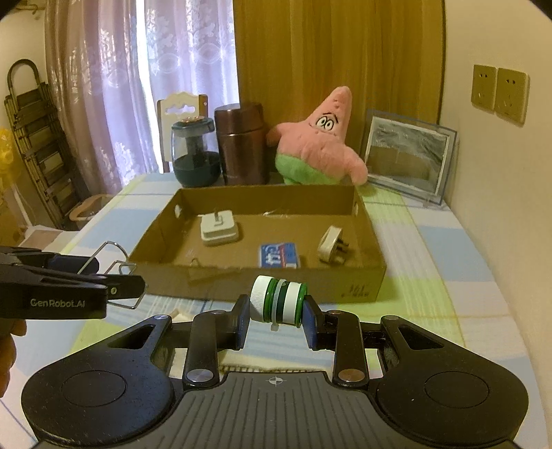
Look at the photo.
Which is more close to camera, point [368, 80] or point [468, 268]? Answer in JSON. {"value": "point [468, 268]"}
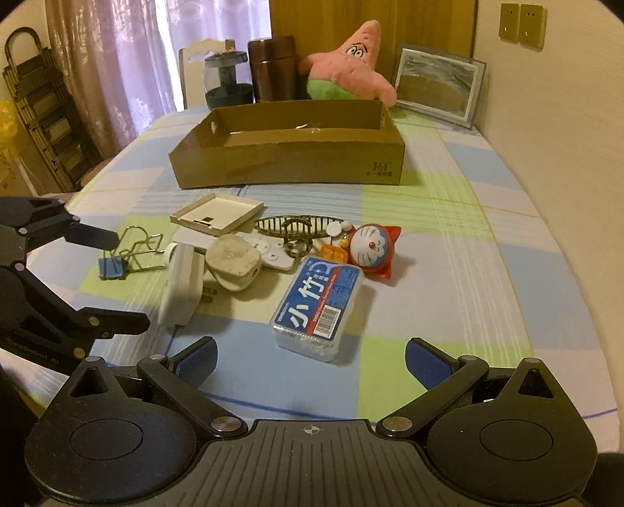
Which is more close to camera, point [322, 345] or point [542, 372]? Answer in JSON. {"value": "point [542, 372]"}
